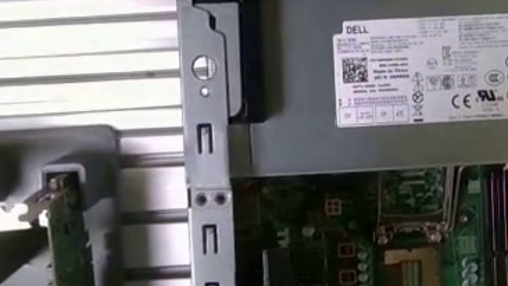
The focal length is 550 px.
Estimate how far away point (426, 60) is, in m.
0.221
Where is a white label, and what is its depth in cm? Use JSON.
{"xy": [450, 67], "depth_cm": 22.1}
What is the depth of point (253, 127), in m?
0.221
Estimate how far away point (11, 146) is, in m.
0.374
